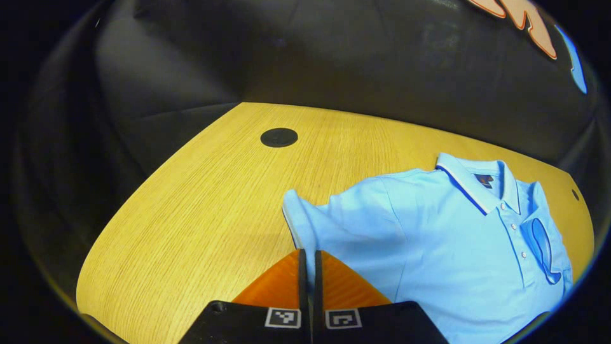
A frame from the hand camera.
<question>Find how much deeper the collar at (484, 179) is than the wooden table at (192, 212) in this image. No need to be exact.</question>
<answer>It's 4 centimeters deeper.</answer>
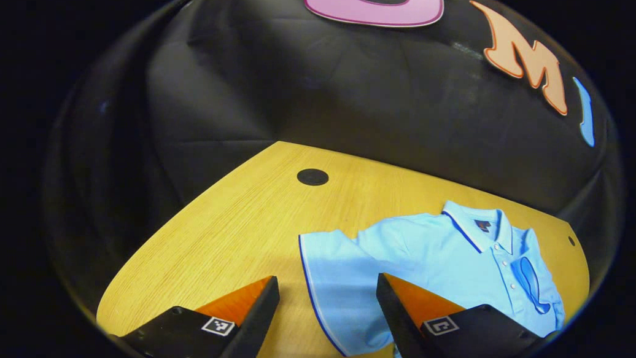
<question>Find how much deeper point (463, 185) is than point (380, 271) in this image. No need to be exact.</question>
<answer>It's 21 centimeters deeper.</answer>
